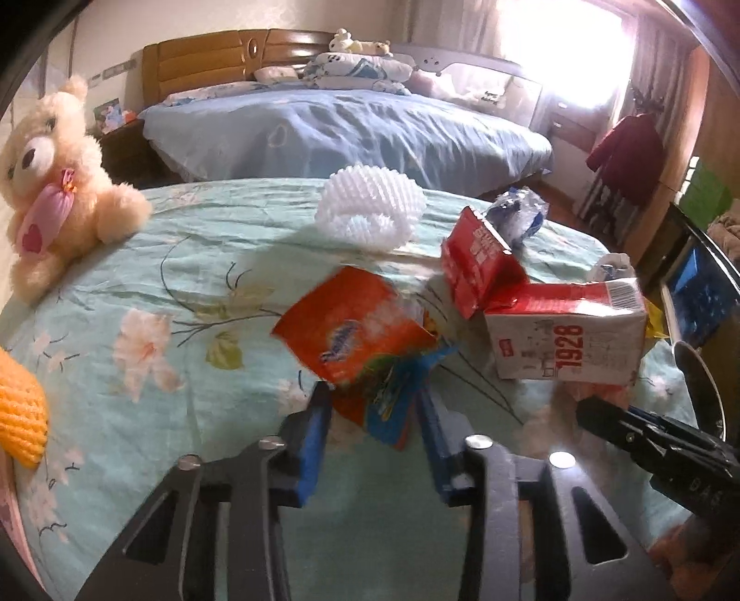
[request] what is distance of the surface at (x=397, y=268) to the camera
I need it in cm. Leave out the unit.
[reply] 20.7
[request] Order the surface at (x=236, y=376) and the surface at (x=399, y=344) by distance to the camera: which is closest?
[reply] surface at (x=399, y=344)
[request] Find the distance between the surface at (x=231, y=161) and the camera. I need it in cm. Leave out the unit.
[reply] 35.8
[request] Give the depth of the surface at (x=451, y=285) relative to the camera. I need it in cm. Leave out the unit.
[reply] 19.2
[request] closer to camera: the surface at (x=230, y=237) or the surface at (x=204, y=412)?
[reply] surface at (x=204, y=412)
